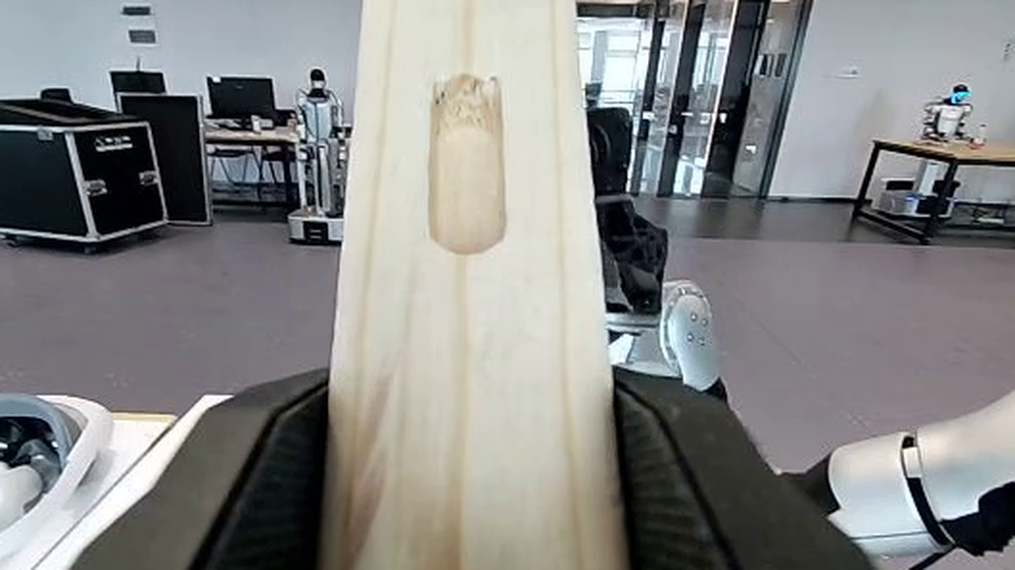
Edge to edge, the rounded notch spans 12 millimeters.
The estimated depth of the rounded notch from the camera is 88 millimeters.
